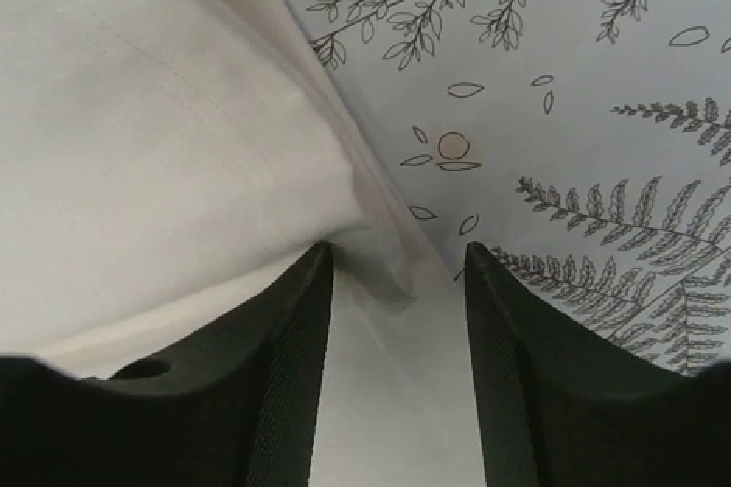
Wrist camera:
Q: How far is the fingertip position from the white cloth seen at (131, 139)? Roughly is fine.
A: ~7 centimeters
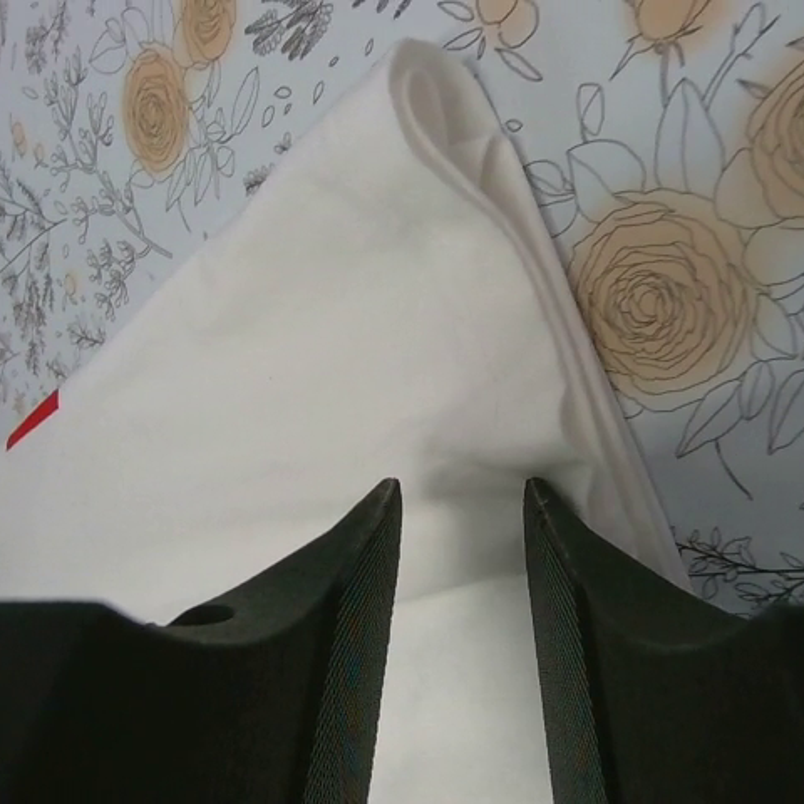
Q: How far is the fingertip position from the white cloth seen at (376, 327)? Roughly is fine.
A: ~5 centimeters
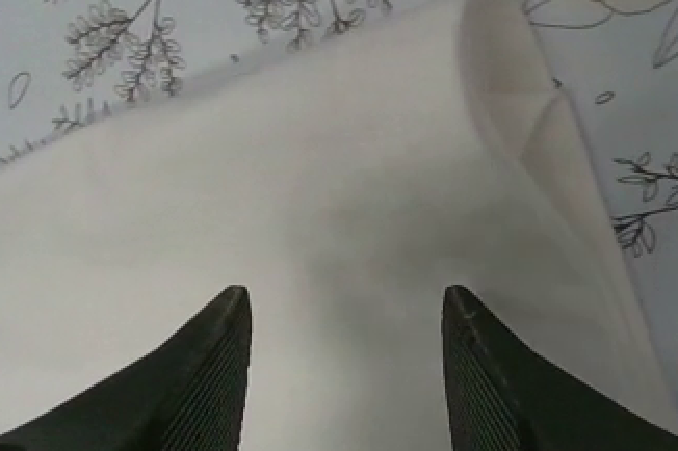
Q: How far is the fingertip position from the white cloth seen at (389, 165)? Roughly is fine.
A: ~3 centimeters
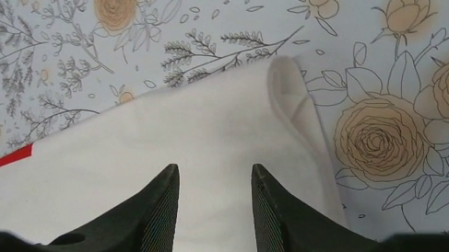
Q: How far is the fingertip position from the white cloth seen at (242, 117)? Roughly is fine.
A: ~5 centimeters
